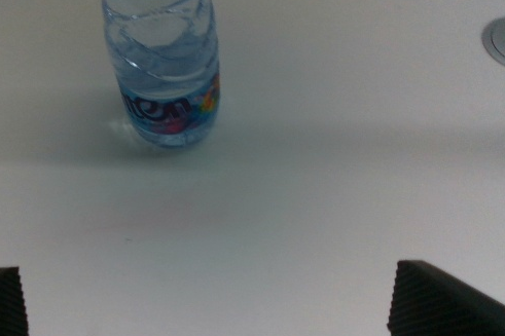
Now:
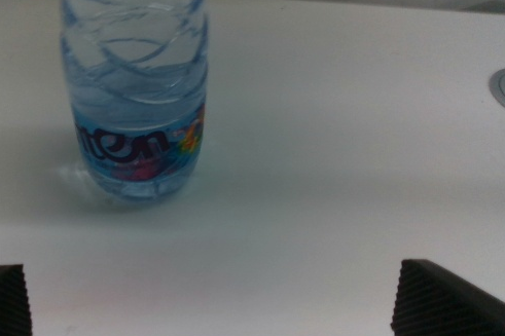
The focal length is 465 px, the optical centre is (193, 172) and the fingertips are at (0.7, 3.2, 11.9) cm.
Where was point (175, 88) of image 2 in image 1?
[192, 66]
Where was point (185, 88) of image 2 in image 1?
[200, 65]
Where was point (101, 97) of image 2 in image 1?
[138, 74]
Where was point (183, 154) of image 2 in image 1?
[203, 113]
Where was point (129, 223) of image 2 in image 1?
[165, 165]
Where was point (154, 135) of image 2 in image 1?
[179, 101]
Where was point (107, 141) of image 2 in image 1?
[144, 106]
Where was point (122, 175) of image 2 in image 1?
[158, 130]
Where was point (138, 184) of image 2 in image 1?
[170, 136]
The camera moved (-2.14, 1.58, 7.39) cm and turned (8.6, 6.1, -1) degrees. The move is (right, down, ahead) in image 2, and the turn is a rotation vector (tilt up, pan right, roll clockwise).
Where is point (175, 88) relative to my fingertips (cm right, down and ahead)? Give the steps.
Match in image 1: (192, 66)
Lens distortion: small
With the camera's turn undone = (192, 66) rotated by (-8.6, -6.1, 1) degrees = (144, 137)
Shift in y = 137 - 88 = 49 px
Pixels from centre = 137 - 172 = -35 px
Depth = (focal length · move down - pixels from centre · move ahead) / shift = (465 · 1.58 - (-35) · 7.39) / 49 = (734.7 - (-258.65)) / 49 = 993.35 / 49 = 20.3 cm
Right of the camera = (x - centre x) · depth / focal length = (175 - 193) · 20.3 / 465 = -0.8 cm
Down from the camera = (y - centre y) · depth / focal length = (88 - 172) · 20.3 / 465 = -3.7 cm
Offset = (right, down, depth) - fingertips = (-0.8, -3.7, 20.3) - (0.7, 3.2, 11.9) = (-1.5, -6.9, 8.4) cm
Between the fingers? no
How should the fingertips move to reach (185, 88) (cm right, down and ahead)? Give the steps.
Match in image 1: (200, 65)
Lens distortion: small
With the camera's turn undone = (200, 65) rotated by (-8.6, -6.1, 1) degrees = (152, 136)
Shift in y = 136 - 88 = 48 px
Pixels from centre = 136 - 172 = -36 px
Depth = (focal length · move down - pixels from centre · move ahead) / shift = (465 · 1.58 - (-36) · 7.39) / 48 = (734.7 - (-266.04)) / 48 = 1000.74 / 48 = 20.8 cm
Right of the camera = (x - centre x) · depth / focal length = (185 - 193) · 20.8 / 465 = -0.4 cm
Down from the camera = (y - centre y) · depth / focal length = (88 - 172) · 20.8 / 465 = -3.8 cm
Offset = (right, down, depth) - fingertips = (-0.4, -3.8, 20.8) - (0.7, 3.2, 11.9) = (-1.1, -7.0, 8.9) cm
Between the fingers? no
